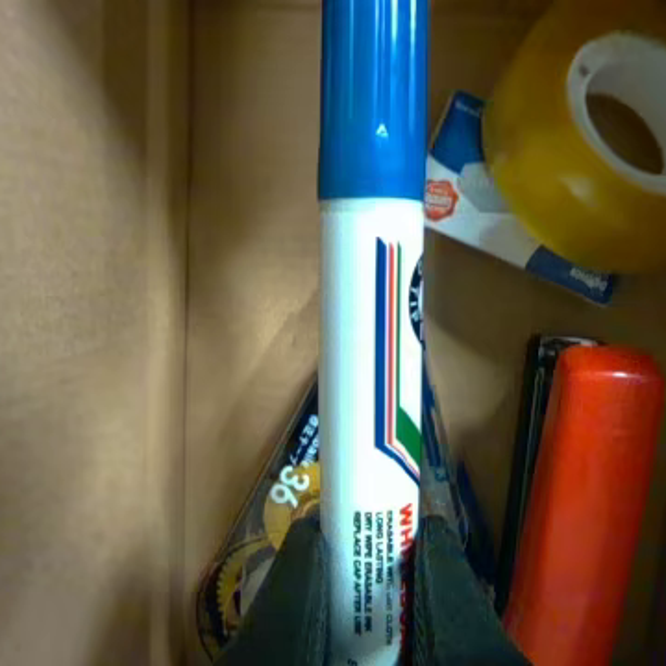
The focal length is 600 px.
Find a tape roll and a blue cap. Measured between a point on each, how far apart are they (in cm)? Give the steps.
Tape roll: at (624, 128), depth ≈ 13.9 cm
Blue cap: at (372, 28), depth ≈ 7.6 cm
Gap in the image plane ≈ 5.9 cm
Depth gap = 13.9 - 7.6 = 6.3 cm
Straight-line distance = √(gap in the image plane² + depth gap²) = √(5.9² + 6.3²) = 8.6 cm
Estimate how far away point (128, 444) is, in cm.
13.4
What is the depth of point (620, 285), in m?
0.150
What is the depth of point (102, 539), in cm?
12.6
